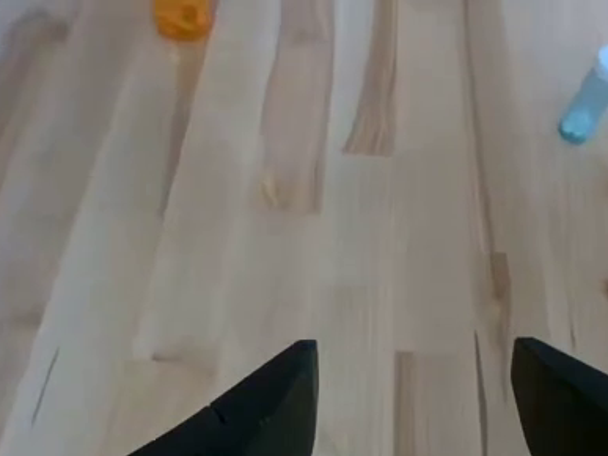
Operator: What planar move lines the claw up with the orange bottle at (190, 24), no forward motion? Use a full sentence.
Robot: The planar move that aligns the end effector with the orange bottle at (190, 24) is 5.4 inches to the left and 3.9 inches up.
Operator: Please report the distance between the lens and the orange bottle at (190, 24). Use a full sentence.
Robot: From the lens, the orange bottle at (190, 24) is about 13.5 inches away.
